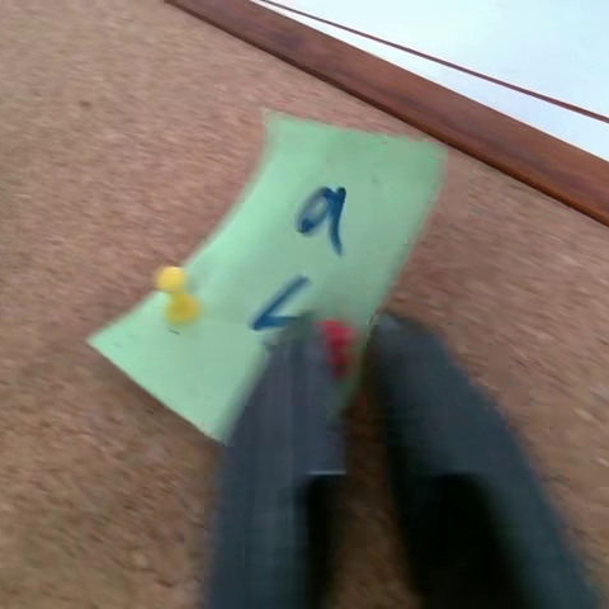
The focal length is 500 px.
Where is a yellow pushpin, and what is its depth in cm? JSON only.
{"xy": [171, 279], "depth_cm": 11.0}
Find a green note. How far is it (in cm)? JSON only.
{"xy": [317, 235], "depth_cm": 12.3}
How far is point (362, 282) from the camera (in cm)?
11.6
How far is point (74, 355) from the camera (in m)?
0.114
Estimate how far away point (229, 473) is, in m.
0.066
